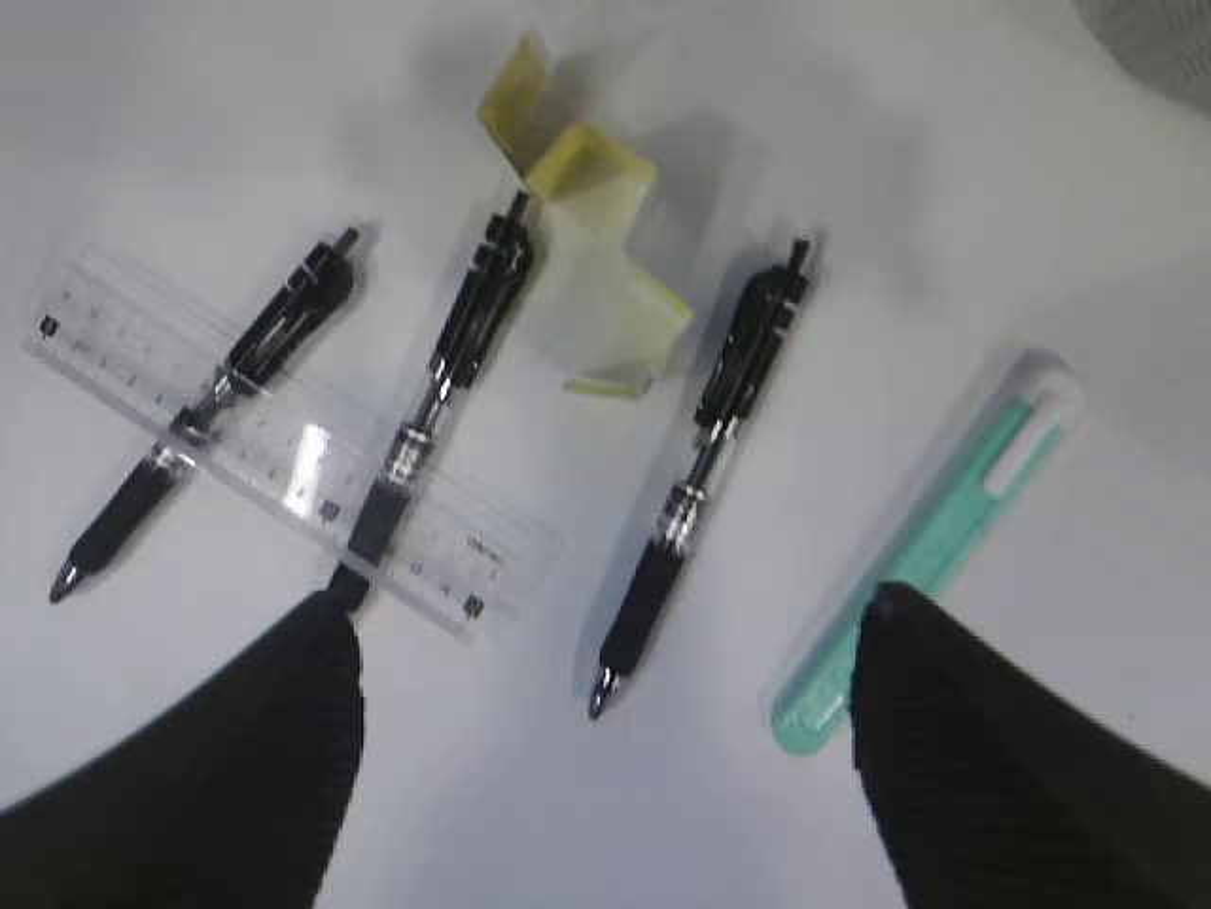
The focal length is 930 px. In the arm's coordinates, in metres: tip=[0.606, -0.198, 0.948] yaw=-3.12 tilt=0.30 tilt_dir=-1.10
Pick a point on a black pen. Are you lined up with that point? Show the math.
Black pen: at (776, 292)
Where the gripper would land: (659, 426)
Offset right in the picture ≈ 0.033 m
Offset up in the picture ≈ 0.038 m
Picture right, in the arm's axes = (cos(yaw), sin(yaw)) = (cos(-3.12), sin(-3.12)) = (-1.000, -0.022)
Picture up, in the arm's axes = (-sin(yaw), cos(yaw)) = (0.022, -1.000)
Move = offset right · picture right + offset up · picture up = 0.033 · (-1.000, -0.022) + 0.038 · (0.022, -1.000) = (-0.032, -0.039) m
Goal = tip + move = (0.606, -0.198) + (-0.032, -0.039) = (0.574, -0.237) m
Length of the move = √((-0.032)² + (-0.039)²) = 0.050 m
Lined up (within 0.02 m)? 0.050 ≥ 0.02, so no
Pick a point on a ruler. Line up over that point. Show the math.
Ruler: at (116, 330)
Where the gripper would land: (659, 426)
Offset right in the picture ≈ -0.164 m
Offset up in the picture ≈ 0.027 m
Picture right, in the arm's axes = (cos(yaw), sin(yaw)) = (cos(-3.12), sin(-3.12)) = (-1.000, -0.022)
Picture up, in the arm's axes = (-sin(yaw), cos(yaw)) = (0.022, -1.000)
Move = offset right · picture right + offset up · picture up = -0.164 · (-1.000, -0.022) + 0.027 · (0.022, -1.000) = (0.165, -0.023) m
Goal = tip + move = (0.606, -0.198) + (0.165, -0.023) = (0.771, -0.221) m
Length of the move = √(0.165² + (-0.023)²) = 0.167 m
Lined up before moving (within 0.02 m)? 0.167 ≥ 0.02, so no
